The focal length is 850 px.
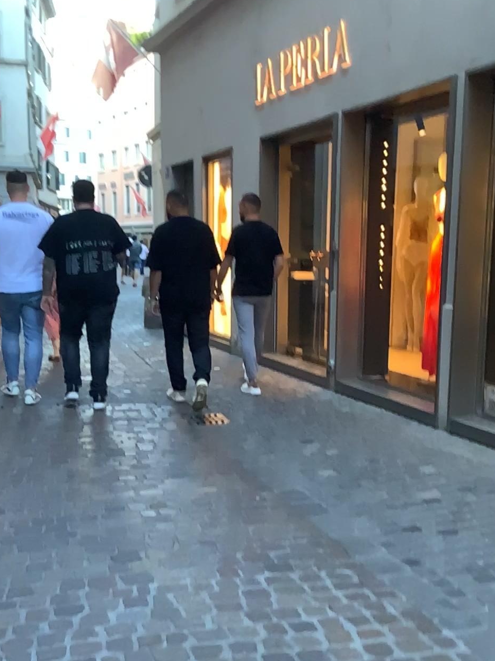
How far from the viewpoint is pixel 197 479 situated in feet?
14.9

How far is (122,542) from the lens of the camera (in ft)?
11.8

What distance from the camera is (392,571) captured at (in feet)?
11.0

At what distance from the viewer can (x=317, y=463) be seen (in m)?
4.85

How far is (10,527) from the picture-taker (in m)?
3.78

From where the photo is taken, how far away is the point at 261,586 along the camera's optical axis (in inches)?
124

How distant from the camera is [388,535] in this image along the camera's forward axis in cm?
377

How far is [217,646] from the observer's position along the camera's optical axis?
265 centimetres

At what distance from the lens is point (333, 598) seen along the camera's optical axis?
3062 mm

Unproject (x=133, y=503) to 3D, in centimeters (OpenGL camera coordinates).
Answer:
(-56, -85, -414)
